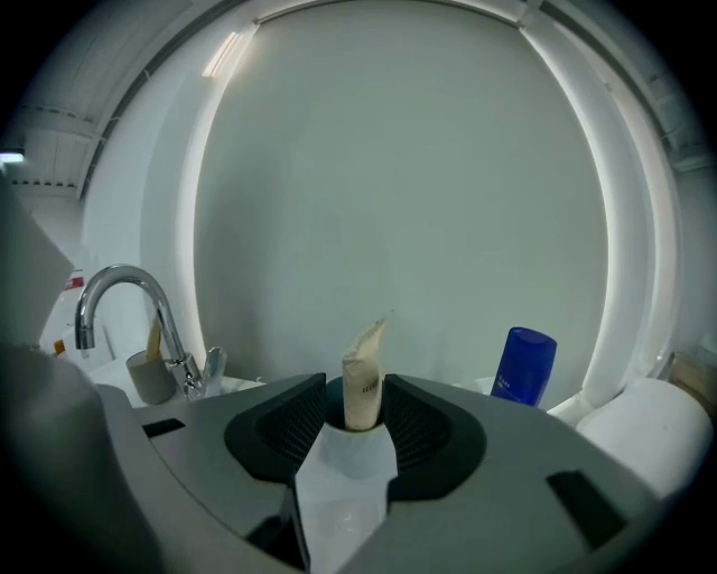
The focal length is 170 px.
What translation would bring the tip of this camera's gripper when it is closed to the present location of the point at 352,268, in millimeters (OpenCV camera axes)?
(-3, -94, 225)

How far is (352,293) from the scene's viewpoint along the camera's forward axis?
339 mm

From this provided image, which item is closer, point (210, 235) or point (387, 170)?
point (387, 170)

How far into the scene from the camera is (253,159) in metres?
0.316

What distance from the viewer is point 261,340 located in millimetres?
377

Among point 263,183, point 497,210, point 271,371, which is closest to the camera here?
point 497,210

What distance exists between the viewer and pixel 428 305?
328 millimetres

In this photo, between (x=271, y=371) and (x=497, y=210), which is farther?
(x=271, y=371)

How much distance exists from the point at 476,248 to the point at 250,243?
49.5 cm

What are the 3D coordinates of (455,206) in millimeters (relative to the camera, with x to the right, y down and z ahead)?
(198, -167, 294)

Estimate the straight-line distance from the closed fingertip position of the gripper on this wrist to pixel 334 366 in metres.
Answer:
0.291

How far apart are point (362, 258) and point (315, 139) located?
294 millimetres

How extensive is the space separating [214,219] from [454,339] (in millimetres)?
656

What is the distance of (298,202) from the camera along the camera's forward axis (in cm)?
32.2

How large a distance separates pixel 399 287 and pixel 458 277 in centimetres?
12.6

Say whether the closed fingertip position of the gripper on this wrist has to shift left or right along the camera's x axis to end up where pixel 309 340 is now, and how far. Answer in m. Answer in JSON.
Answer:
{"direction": "left", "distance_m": 0.100}

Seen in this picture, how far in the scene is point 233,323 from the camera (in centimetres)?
38.0

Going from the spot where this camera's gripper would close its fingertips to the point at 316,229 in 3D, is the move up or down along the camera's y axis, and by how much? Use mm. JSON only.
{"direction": "up", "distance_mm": 175}

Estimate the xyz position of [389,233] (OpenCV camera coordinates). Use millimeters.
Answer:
(61, -108, 315)

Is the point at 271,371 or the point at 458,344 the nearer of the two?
the point at 458,344

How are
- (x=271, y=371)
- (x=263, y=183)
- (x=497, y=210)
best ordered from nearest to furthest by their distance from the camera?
(x=497, y=210), (x=263, y=183), (x=271, y=371)

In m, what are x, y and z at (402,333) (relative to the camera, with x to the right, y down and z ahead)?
(0.095, 0.092, 0.341)

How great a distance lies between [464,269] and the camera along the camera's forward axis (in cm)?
31.1

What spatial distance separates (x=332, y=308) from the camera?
0.348m

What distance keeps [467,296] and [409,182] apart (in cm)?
26.2

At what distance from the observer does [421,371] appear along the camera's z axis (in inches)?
13.76

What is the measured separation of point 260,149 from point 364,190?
292mm
